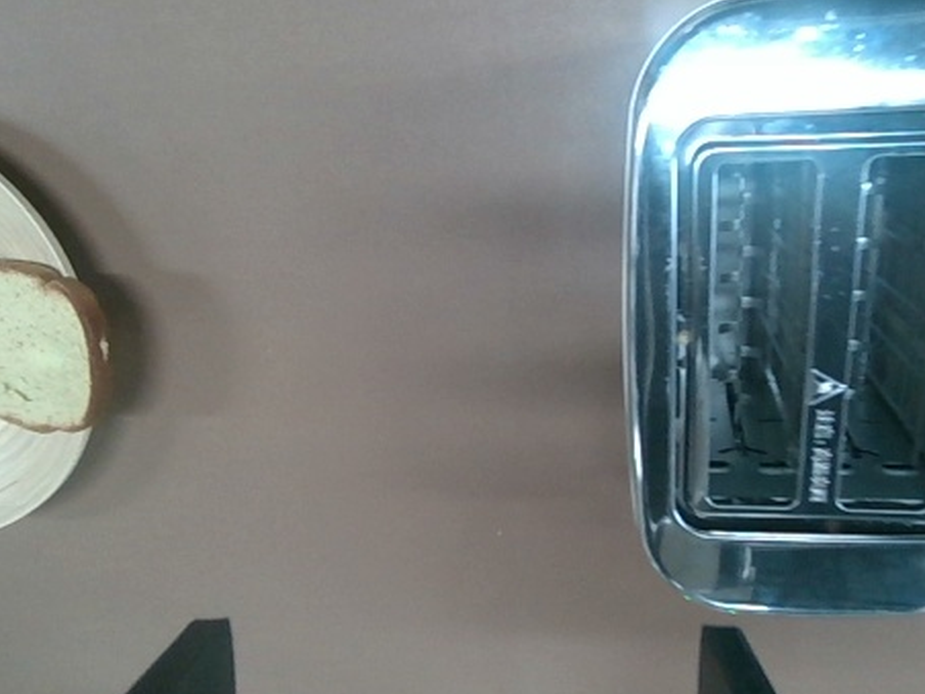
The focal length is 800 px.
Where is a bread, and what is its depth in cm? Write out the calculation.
Position in the image: (23, 330)
Opposite edges: (13, 261), (21, 425)
Size in pixels = sqrt((21 - 13)^2 + (425 - 261)^2) = 164 px
Actual size: about 11.3 cm
Distance = focal length * actual size / size in pixels = 800 * 11.3 / 164 = 55.1 cm
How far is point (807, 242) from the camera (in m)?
0.294
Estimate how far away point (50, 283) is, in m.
0.495
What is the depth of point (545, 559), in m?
0.556
